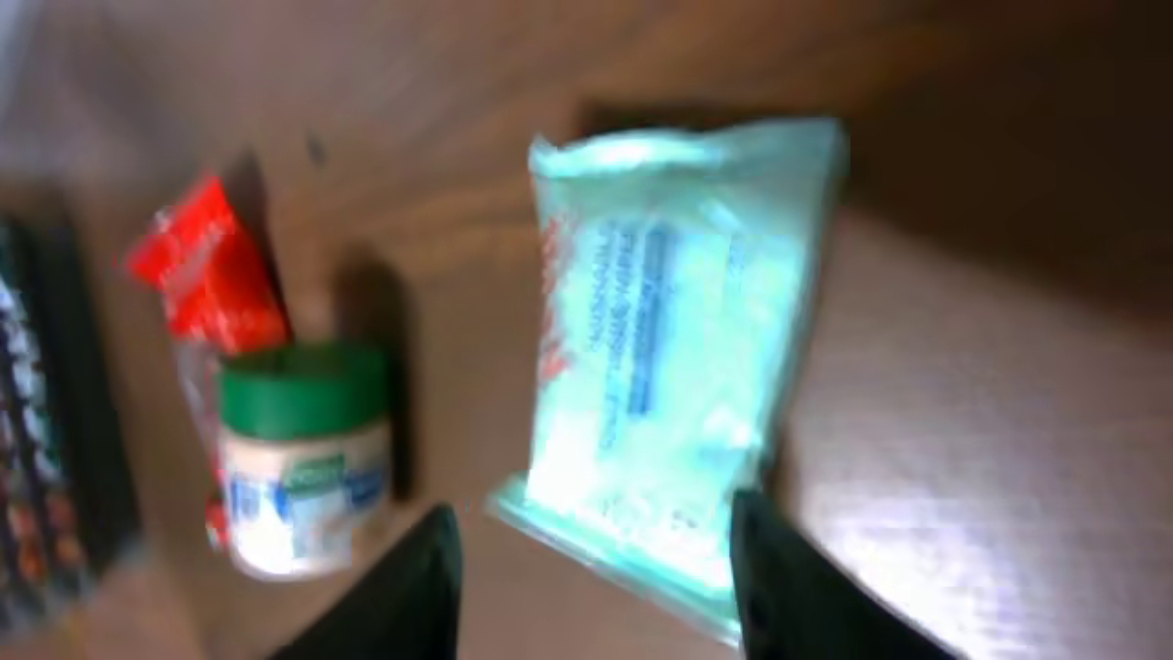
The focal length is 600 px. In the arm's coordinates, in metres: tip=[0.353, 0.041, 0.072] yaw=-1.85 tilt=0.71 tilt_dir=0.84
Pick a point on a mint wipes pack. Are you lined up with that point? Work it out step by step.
Mint wipes pack: pixel (682, 211)
Spot straight below the gripper: (766, 426)
Error right in the picture ≈ -0.022 m
Error up in the picture ≈ 0.056 m
Picture right, in the arm's axes = (cos(yaw), sin(yaw)) = (cos(-1.85), sin(-1.85)) = (-0.276, -0.961)
Picture up, in the arm's axes = (-sin(yaw), cos(yaw)) = (0.961, -0.276)
Move = error right * picture right + error up * picture up = -0.022 * (-0.276, -0.961) + 0.056 * (0.961, -0.276) = (0.060, 0.006) m
Target = tip + move = (0.353, 0.041) + (0.060, 0.006) = (0.413, 0.047) m
Distance to move = sqrt(0.060^2 + 0.006^2) = 0.060 m
Lined up (within 0.02 m)? 0.060 >= 0.02, so no
